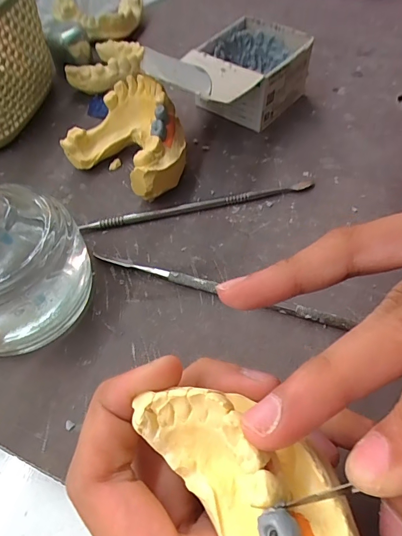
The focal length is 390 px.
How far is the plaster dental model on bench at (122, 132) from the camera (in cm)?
22.5
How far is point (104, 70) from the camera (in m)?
0.28
